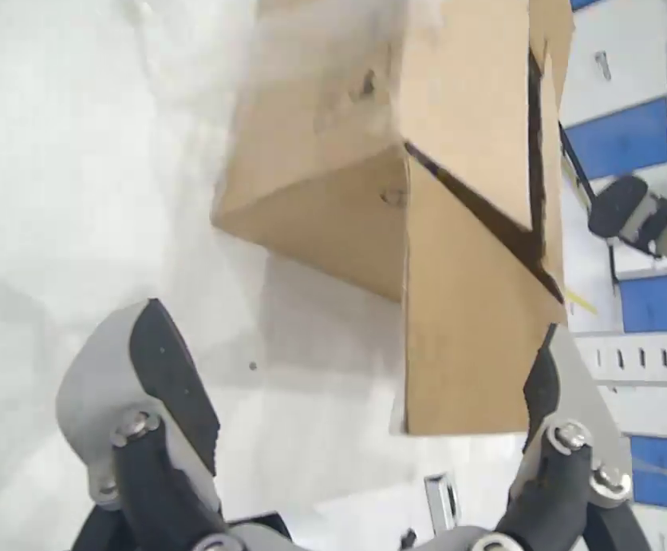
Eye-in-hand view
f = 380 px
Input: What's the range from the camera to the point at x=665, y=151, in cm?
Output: 407.8 centimetres
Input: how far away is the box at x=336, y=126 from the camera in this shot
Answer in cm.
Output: 20.6 centimetres
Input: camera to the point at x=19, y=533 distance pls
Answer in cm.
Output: 17.1 centimetres
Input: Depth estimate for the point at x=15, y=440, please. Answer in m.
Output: 0.179 metres
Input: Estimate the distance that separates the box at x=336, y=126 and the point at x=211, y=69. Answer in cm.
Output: 14.8 centimetres
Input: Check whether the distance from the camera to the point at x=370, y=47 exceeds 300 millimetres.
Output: no
